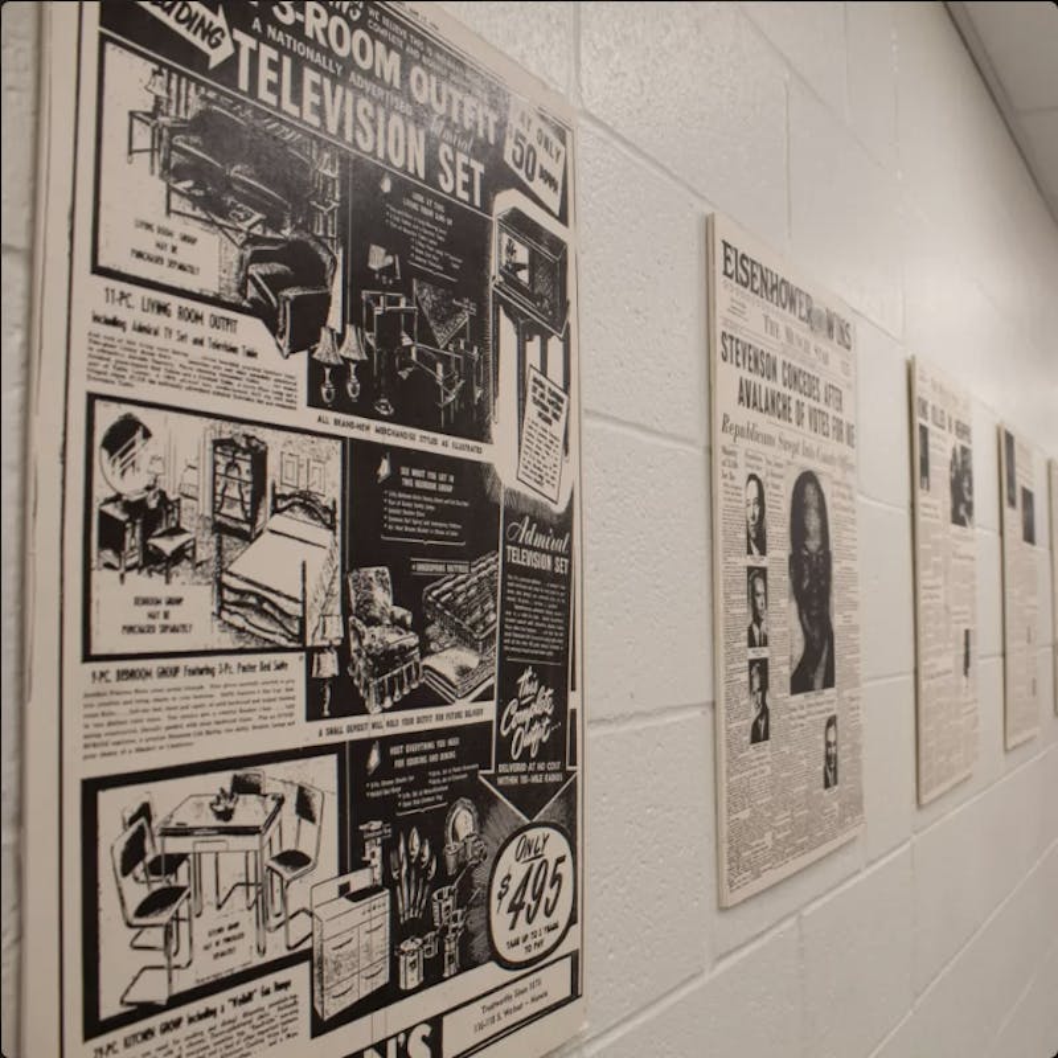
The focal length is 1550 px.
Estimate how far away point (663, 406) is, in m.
1.213
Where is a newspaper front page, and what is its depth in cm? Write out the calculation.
Pixel: (783, 564)
Edge pixels: (762, 246), (788, 870)
Span in pixels = sqrt((788 - 762)^2 + (870 - 246)^2) = 625 px
Actual span: about 56.0 cm
Distance from the camera = focal length * actual span / span in pixels = 1550 * 56.0 / 625 = 138.9 cm
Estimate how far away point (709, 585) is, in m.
1.274
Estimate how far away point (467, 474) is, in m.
0.970
